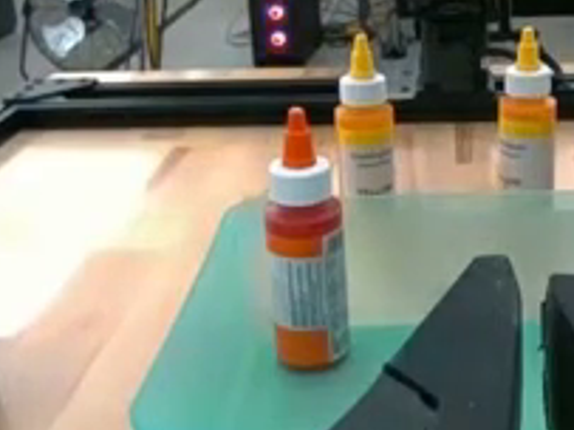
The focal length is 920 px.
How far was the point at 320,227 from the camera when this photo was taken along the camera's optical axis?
0.43 meters

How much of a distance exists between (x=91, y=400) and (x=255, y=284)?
0.312 ft

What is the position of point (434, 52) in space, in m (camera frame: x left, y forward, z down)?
(-0.132, 0.802, -0.145)

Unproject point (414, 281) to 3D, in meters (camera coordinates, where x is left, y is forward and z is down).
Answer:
(-0.071, 0.501, 0.036)

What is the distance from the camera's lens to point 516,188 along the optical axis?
1.854 feet

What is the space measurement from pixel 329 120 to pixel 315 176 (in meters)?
0.40

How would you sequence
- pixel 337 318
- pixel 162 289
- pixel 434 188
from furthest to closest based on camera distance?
pixel 434 188, pixel 162 289, pixel 337 318

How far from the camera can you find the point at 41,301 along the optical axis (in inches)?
22.39

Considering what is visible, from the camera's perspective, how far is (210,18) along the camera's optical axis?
3811mm

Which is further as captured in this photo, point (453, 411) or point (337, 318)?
point (337, 318)

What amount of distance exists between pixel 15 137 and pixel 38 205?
146mm

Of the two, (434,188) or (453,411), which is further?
(434,188)

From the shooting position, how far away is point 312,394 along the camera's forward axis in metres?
0.44

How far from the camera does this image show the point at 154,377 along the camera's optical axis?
0.37 meters

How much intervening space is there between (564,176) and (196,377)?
371 millimetres

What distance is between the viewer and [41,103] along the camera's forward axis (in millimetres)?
853

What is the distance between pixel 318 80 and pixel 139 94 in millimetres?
162

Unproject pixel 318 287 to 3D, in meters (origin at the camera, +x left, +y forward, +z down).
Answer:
(-0.016, 0.441, 0.033)

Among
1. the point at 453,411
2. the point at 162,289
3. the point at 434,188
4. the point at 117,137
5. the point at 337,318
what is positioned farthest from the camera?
the point at 117,137

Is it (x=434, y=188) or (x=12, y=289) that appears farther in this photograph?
(x=434, y=188)

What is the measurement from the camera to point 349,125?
0.55 meters

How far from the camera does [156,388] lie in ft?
1.18

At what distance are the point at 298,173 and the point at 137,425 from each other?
132 mm
